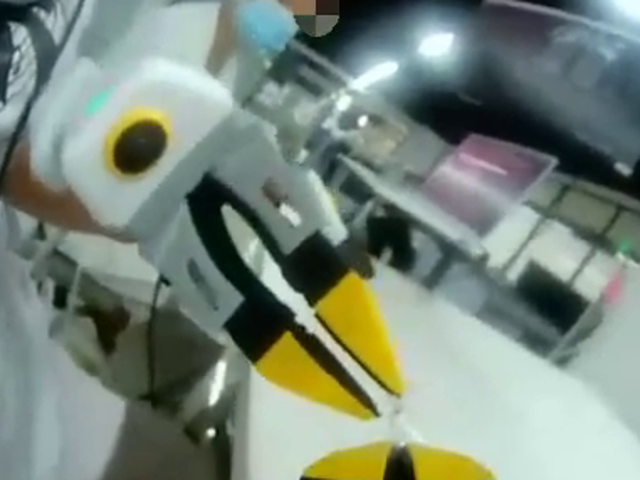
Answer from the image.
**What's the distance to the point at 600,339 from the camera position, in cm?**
207.2cm

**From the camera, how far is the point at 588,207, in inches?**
128.1in

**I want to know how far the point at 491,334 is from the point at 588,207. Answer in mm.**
3762mm

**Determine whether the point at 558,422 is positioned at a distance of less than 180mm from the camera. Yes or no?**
no

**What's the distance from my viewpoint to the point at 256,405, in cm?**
18.0cm

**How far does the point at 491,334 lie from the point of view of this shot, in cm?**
70.9cm

